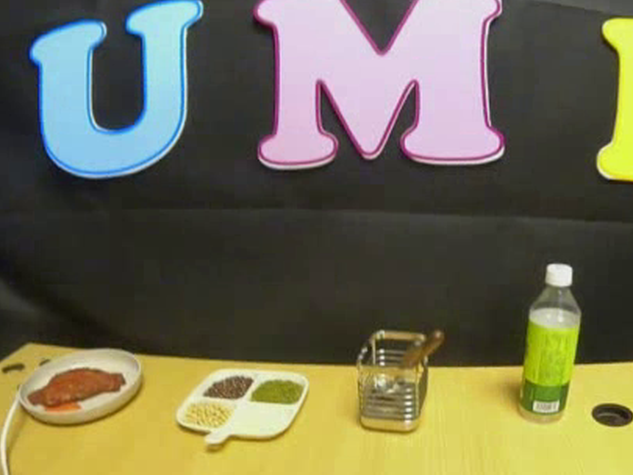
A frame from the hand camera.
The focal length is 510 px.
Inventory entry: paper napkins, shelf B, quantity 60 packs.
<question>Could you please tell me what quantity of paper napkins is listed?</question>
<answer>The listed quantity is 60 packs.</answer>
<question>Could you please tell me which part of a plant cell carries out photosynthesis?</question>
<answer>Photosynthesis takes place in the chloroplasts.</answer>
<question>Tell me the distance from the viewpoint to the green-labelled bottle at [550, 344]. Report lengths in millimeters. Leave out the unit.</question>
<answer>521</answer>
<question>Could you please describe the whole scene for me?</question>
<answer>A light wooden table stands in front of a black backdrop decorated with large, colourful letters. On the table are a plate of reddish-brown food, a white divided dish, a small metal wire basket and a bottle with a green label.</answer>
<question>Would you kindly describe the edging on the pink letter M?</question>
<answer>The pink letter M is outlined with a darker magenta line.</answer>
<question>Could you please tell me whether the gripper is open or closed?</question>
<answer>The gripper isn't visible.</answer>
